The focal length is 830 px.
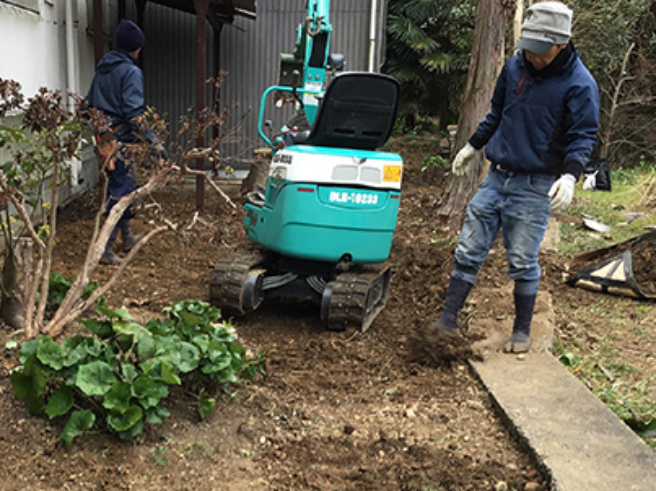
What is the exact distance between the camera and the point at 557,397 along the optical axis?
13.8ft

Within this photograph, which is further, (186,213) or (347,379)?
(186,213)

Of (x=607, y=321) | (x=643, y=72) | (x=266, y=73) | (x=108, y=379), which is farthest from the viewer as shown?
(x=643, y=72)

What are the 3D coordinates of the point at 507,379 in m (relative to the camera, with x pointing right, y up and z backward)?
(0.97, -0.73, -4.50)

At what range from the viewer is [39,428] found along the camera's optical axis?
10.8 feet

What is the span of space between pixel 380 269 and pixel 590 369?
1.54 m

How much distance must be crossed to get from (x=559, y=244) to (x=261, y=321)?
4.53 metres

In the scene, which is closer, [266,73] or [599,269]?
[599,269]

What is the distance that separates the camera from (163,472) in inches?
126

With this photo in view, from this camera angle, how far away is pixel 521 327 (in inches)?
198

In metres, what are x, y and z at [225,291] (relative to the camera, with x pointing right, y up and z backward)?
(-0.66, -0.30, -5.27)

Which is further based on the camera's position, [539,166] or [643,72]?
[643,72]

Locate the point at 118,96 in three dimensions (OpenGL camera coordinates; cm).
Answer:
(-168, 119, -664)

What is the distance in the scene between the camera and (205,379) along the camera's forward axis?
3.76 m

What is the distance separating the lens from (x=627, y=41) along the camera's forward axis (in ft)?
65.5

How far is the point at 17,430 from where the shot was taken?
3.26 m

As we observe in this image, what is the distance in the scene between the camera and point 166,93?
12849 mm

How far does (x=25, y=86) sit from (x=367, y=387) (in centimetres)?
482

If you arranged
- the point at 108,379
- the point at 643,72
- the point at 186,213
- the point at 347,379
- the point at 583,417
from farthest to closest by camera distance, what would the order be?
the point at 643,72 → the point at 186,213 → the point at 347,379 → the point at 583,417 → the point at 108,379

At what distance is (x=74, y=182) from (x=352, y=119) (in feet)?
15.6

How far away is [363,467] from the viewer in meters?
3.50

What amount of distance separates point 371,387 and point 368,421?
46 centimetres

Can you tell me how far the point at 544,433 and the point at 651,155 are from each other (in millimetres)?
20942
